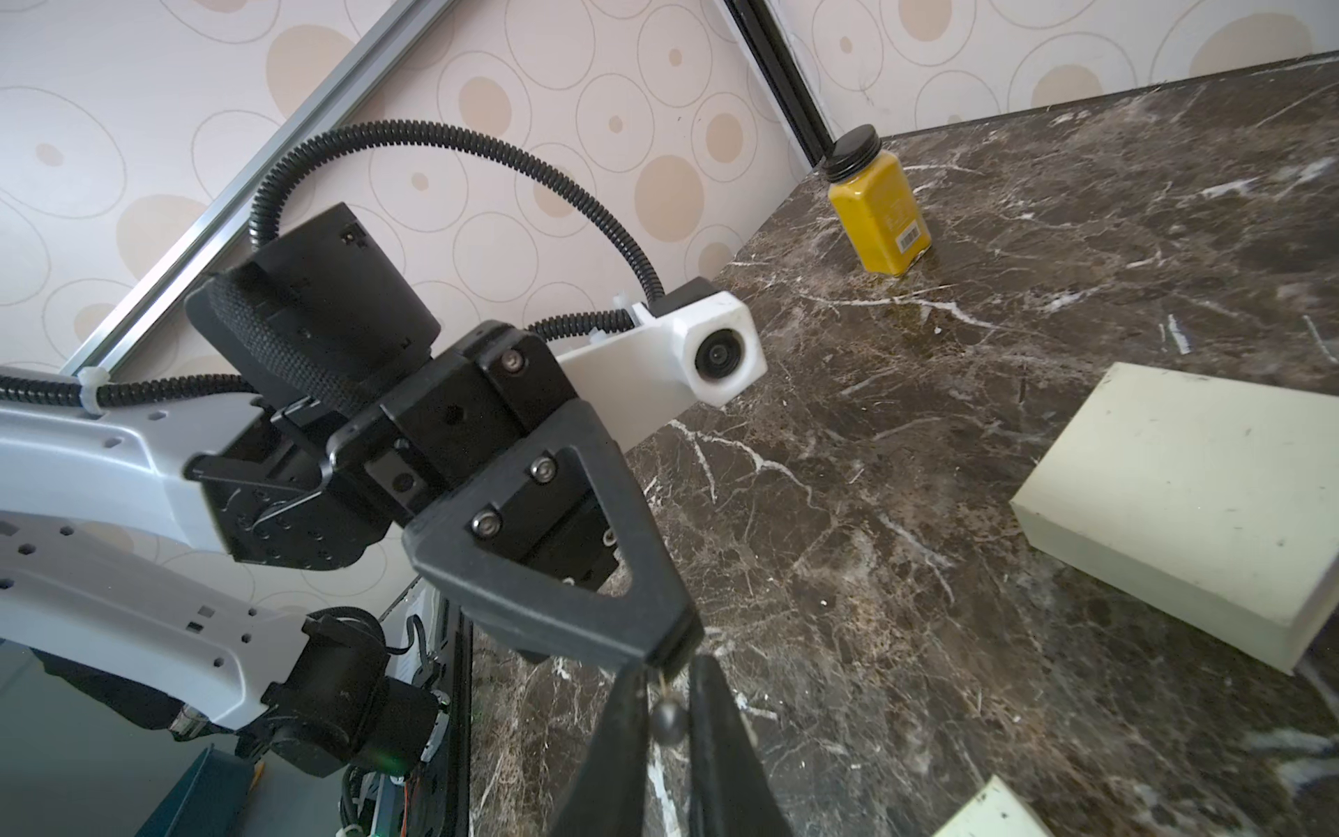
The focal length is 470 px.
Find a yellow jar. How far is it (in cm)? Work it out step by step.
Pixel: (872, 196)
Edges: (842, 136), (907, 268)
Size in the image = √((907 − 842)² + (268 − 136)²) = 147 px
Real size ≈ 11.1 cm
Depth = focal length × real size ÷ size in the image = 470 × 11.1 ÷ 147 = 35.5 cm
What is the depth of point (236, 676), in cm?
32.2
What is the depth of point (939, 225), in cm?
39.9
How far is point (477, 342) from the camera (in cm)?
14.8
